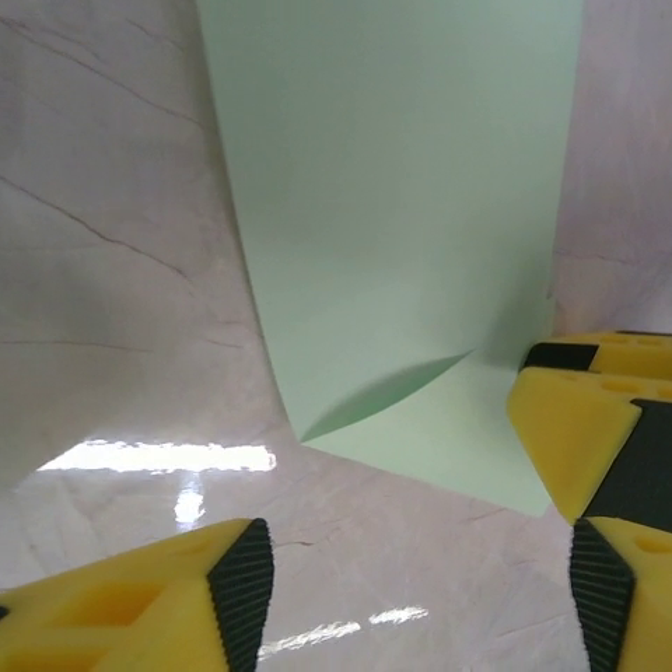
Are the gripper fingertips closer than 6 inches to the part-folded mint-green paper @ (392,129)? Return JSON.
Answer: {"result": true}
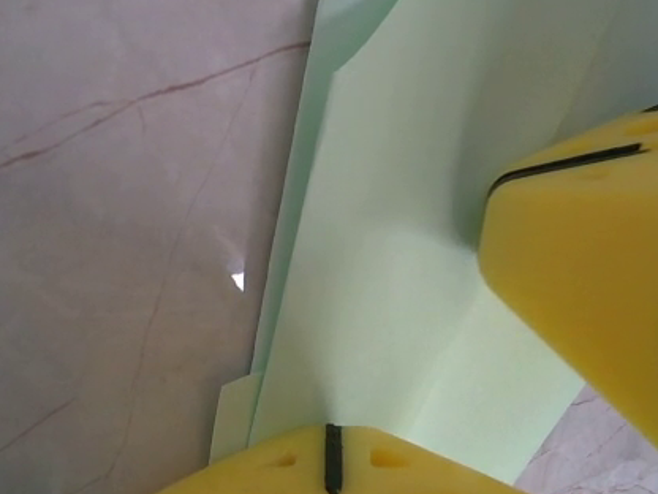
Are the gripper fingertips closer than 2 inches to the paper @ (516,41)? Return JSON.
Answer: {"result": false}
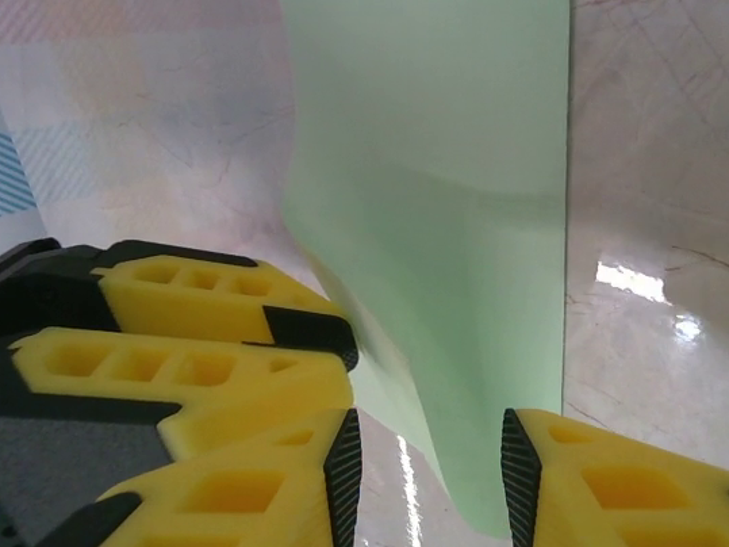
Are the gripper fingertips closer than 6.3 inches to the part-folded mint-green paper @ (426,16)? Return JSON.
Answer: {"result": true}
